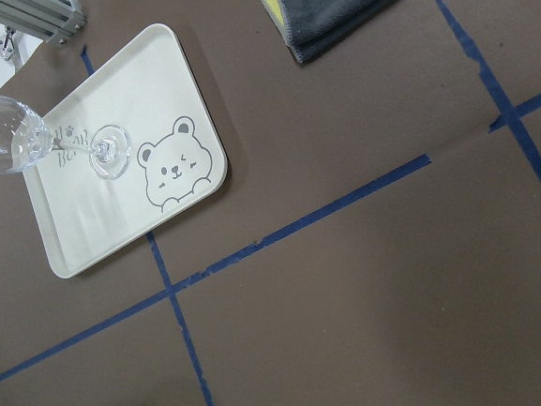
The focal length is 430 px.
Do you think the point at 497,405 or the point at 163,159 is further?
the point at 163,159

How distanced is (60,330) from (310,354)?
369 mm

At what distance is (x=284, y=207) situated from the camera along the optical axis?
44.7cm

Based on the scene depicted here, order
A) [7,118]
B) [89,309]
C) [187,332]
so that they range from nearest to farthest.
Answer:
[7,118]
[187,332]
[89,309]

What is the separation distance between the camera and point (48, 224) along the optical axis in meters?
0.608

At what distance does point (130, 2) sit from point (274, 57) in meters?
0.230

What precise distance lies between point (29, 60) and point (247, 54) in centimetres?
37.4

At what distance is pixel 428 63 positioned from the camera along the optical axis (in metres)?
0.385

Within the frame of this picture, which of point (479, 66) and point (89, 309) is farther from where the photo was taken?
point (89, 309)

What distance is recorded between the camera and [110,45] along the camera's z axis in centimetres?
56.9

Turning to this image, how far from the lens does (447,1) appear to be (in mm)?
379

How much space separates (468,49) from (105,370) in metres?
0.548

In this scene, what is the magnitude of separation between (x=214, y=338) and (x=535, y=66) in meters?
0.405

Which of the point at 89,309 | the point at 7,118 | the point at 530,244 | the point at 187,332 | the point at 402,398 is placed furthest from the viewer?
the point at 89,309

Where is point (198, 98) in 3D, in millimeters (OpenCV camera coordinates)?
(-83, -120, 498)

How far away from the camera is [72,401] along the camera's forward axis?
58.4 cm

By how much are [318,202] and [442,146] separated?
125 mm

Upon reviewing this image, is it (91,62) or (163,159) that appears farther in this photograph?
(91,62)

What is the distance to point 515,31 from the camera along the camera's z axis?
13.93 inches

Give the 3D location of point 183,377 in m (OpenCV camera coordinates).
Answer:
(-0.100, 0.200, 0.501)

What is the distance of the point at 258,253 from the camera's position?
46.0 centimetres

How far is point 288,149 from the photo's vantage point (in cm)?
44.7

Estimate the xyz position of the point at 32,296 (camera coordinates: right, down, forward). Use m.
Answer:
(-0.341, 0.134, 0.628)
